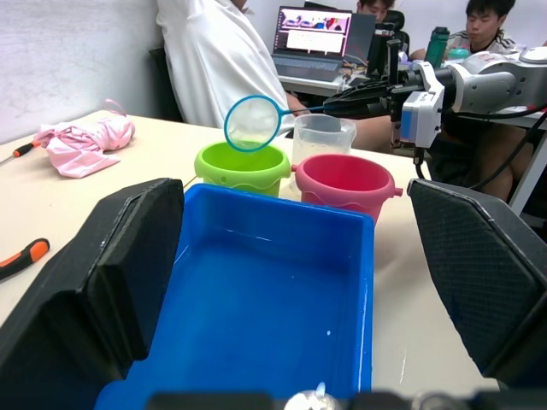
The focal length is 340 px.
> If I'm looking through this camera, how far away is pixel [496, 222]? (Unit: metres) Reply in plain English.
The distance between the lens and pixel [496, 222] is 0.065 m.
> Tell me if pixel [474, 316] is farther away than pixel [61, 143]. True or false?
false
> 0.16 m: is pixel [408, 366] farther than that from the camera? True or false?
true
> how far pixel [474, 316] from pixel [496, 222]
(Unit: metres) Reply in plain English.
The distance of pixel [474, 316] from pixel [496, 222] is about 0.020 m.
